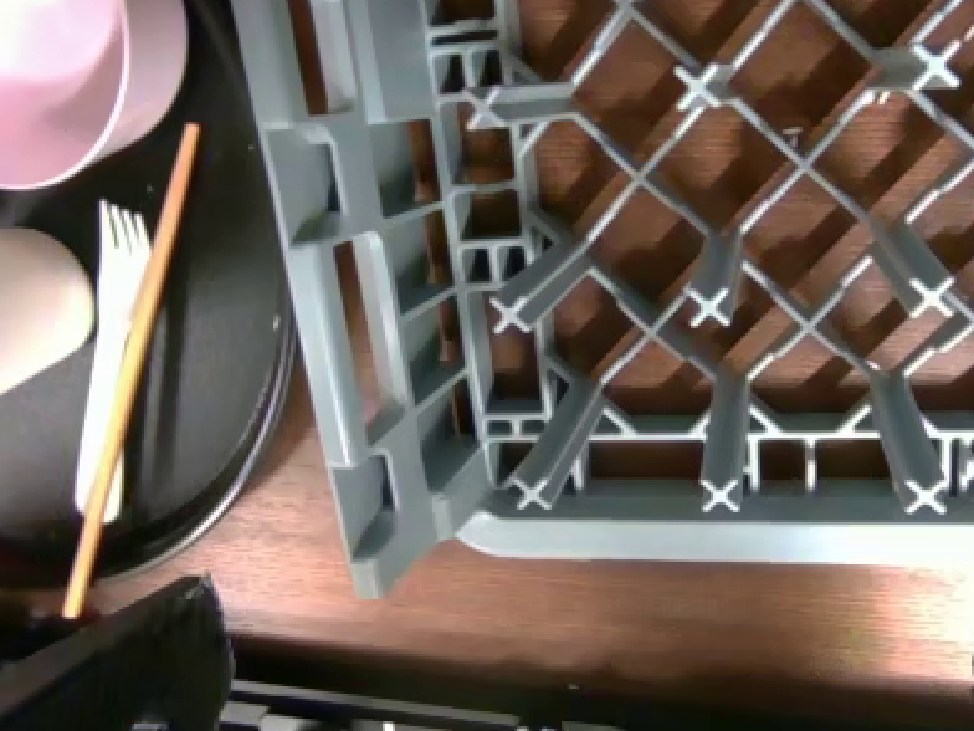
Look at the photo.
Looking through the wrist camera, on which side of the gripper would you find the fork located at x=122, y=229: right or left?
left

If the gripper must move away from the fork located at x=122, y=229, should it shift left or right in this view?
right

